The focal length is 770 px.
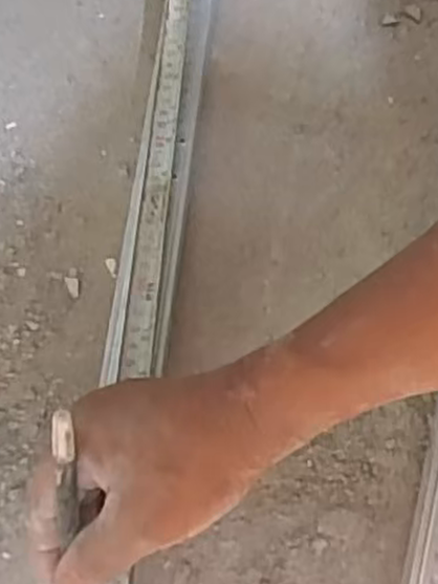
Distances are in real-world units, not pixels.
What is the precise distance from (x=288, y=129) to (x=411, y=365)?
0.848 ft

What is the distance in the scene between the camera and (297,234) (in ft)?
1.649

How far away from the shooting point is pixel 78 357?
482 millimetres

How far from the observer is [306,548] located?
1.452 feet

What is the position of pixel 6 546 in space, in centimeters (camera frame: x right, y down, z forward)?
(-11.5, 13.6, 44.9)

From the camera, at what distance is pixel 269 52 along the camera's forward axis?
553mm

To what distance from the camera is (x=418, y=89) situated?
53.8 cm

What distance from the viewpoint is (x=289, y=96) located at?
0.538 m

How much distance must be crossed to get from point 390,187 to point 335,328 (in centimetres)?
21.3

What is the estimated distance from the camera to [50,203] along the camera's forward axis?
0.516m

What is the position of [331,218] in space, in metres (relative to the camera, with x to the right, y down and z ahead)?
(0.074, -0.049, 0.505)

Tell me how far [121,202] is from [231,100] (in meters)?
0.108

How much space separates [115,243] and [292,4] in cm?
23.3

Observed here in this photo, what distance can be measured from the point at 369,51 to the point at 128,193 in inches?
8.08

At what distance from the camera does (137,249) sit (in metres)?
0.475

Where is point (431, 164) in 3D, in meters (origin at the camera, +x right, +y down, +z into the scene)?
(0.145, -0.088, 0.517)

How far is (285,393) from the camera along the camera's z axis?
0.332 m
